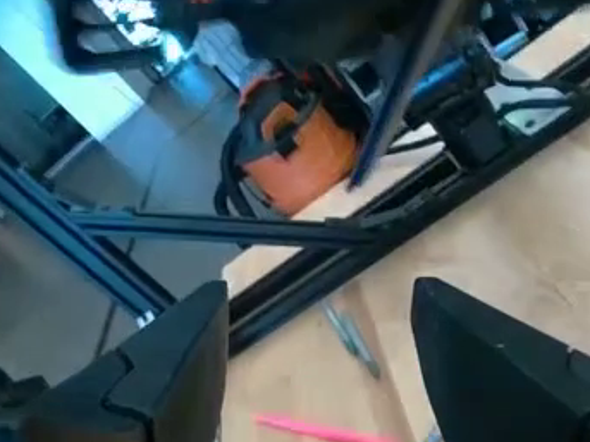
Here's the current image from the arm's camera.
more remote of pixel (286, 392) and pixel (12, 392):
Pixel (12, 392).
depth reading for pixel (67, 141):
4954 millimeters.
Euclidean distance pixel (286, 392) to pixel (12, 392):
332 millimeters.
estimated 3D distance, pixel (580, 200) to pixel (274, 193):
1913 millimeters.
